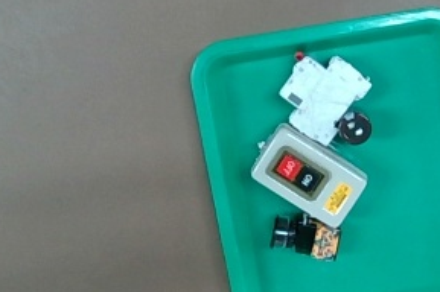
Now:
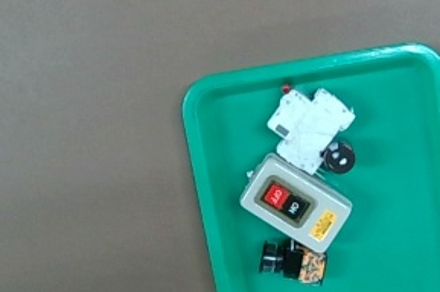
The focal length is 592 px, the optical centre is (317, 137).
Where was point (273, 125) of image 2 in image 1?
[285, 94]
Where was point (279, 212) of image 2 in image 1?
[292, 184]
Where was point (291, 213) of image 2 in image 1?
[304, 186]
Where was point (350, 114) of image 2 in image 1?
[367, 83]
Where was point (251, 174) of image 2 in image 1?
[263, 145]
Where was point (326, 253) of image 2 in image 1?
[340, 227]
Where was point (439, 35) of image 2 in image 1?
out of view
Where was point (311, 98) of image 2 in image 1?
[325, 65]
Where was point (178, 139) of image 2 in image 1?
[187, 108]
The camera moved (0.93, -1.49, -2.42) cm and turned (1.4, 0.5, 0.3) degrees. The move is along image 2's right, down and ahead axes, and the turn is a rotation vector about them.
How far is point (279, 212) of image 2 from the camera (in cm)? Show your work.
Match in image 1: (292, 184)
Lens distortion: small
With the camera's turn undone = (292, 184) rotated by (-1.4, -0.5, -0.3) degrees = (287, 199)
Disparity in y = 199 - 212 = -13 px
Pixels from centre = 199 - 137 = 62 px
Depth = (focal length × move down - pixels from centre × move ahead) / disparity = (592 × (-1.49) - 62 × (-2.42)) / (-13) = (-882.08 - (-150.04)) / (-13) = -732.04 / (-13) = 56.3 cm
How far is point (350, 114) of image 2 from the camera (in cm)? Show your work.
Match in image 1: (367, 83)
Lens distortion: small
With the camera's turn undone = (367, 83) rotated by (-1.4, -0.5, -0.3) degrees = (361, 97)
Disparity in y = 97 - 114 = -17 px
Pixels from centre = 97 - 137 = -40 px
Depth = (focal length × move down - pixels from centre × move ahead) / disparity = (592 × (-1.49) - (-40) × (-2.42)) / (-17) = (-882.08 - 96.8) / (-17) = -978.88 / (-17) = 57.6 cm
